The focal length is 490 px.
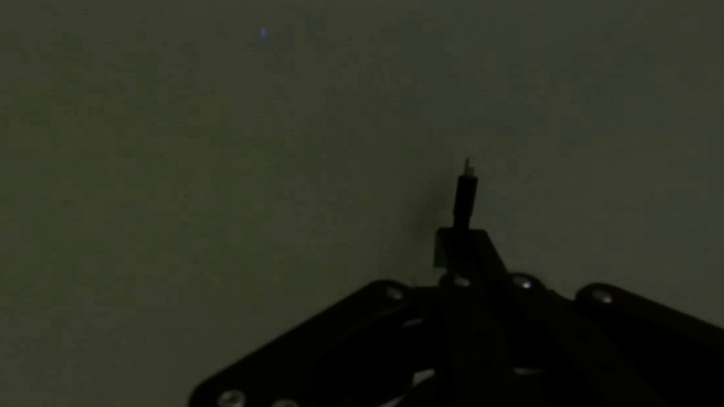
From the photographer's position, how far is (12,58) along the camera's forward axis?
16.5 centimetres

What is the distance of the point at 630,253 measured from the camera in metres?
0.20

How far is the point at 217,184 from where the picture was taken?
0.597 feet

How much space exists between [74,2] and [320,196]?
0.10 metres

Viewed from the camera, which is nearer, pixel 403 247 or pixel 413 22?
pixel 413 22

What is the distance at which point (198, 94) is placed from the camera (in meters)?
0.17

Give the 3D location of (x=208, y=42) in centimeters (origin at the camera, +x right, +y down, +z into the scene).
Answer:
(-5.1, -5.4, 16.6)

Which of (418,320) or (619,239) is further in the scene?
(619,239)

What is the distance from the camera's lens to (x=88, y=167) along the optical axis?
17.8 cm

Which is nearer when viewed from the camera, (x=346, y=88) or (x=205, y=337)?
(x=346, y=88)

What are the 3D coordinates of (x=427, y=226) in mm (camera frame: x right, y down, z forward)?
(26, 9, 192)

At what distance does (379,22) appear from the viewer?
16.7 centimetres

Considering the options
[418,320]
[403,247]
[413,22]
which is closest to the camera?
[418,320]

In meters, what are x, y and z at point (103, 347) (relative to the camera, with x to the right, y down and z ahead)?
(-0.105, 0.058, 0.201)

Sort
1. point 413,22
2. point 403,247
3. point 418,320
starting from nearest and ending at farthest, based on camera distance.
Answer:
point 418,320 → point 413,22 → point 403,247

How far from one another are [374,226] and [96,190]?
0.10 m

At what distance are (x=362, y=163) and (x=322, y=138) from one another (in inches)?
0.68

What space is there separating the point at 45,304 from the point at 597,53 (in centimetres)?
22.9

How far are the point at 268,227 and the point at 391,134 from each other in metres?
0.06

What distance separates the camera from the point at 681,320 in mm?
108

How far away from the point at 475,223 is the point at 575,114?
2.18 inches

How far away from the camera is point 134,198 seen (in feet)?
0.60

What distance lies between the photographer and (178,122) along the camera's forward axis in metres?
0.17
